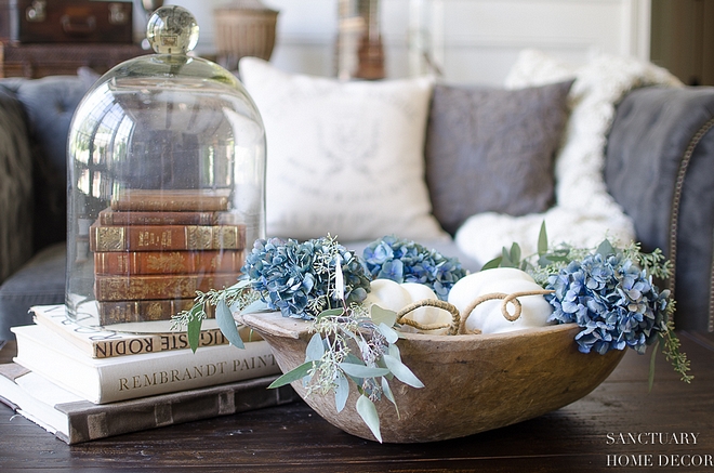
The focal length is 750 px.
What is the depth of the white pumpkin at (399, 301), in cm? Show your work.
Edge pixels: (363, 303), (451, 314)
Physical size ~ 7.7 cm
Size in the image = sqrt((451 - 363)**2 + (314 - 303)**2) = 89 px
Depth = focal length * physical size / size in the image = 750 * 7.7 / 89 = 64.9 cm
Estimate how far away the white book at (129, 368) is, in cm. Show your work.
Edge pixels: (16, 350), (279, 370)
Physical size ~ 26.1 cm
Size in the image = sqrt((279 - 16)**2 + (370 - 350)**2) = 264 px
Depth = focal length * physical size / size in the image = 750 * 26.1 / 264 = 74.1 cm
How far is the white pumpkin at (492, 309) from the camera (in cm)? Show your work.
Edge pixels: (448, 302), (543, 288)
Physical size ~ 8.4 cm
Size in the image = sqrt((543 - 448)**2 + (302 - 288)**2) = 96 px
Depth = focal length * physical size / size in the image = 750 * 8.4 / 96 = 65.6 cm
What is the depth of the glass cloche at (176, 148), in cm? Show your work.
Edge pixels: (164, 6), (160, 324)
Physical size ~ 35.8 cm
Size in the image = sqrt((164 - 160)**2 + (324 - 6)**2) = 318 px
Depth = focal length * physical size / size in the image = 750 * 35.8 / 318 = 84.4 cm
